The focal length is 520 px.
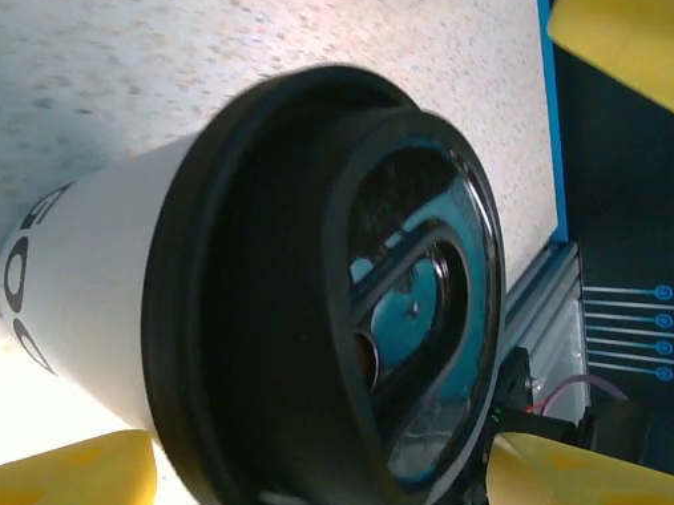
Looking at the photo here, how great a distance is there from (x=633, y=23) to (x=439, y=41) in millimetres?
250

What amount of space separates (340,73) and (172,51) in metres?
0.129

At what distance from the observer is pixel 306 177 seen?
0.068 meters

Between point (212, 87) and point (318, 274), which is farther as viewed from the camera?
point (212, 87)

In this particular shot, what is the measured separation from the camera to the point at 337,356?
0.064 m

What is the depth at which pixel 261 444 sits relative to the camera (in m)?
0.071

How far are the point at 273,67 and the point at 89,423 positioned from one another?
0.162m

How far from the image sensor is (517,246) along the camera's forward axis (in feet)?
1.568

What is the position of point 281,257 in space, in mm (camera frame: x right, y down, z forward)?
(-7, 1, 66)

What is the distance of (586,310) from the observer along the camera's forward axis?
0.656 metres

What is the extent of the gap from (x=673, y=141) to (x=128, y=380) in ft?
1.989

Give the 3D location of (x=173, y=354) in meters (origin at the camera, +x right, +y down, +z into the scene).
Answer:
(-0.021, 0.013, 0.065)

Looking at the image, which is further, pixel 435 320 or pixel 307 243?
pixel 435 320

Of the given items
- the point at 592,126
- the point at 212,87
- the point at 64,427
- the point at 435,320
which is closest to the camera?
the point at 435,320

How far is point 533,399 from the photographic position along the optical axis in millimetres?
521

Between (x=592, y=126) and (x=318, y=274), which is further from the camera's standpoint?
(x=592, y=126)

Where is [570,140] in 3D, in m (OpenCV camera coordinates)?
(0.262, -0.126, 0.593)

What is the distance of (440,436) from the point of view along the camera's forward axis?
100 mm

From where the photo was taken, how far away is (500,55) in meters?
0.433

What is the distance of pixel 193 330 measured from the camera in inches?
2.58

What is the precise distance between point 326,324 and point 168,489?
6.37 inches

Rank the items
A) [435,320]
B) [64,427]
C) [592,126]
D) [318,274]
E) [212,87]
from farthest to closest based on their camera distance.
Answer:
[592,126] → [212,87] → [64,427] → [435,320] → [318,274]

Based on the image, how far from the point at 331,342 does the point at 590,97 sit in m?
0.597
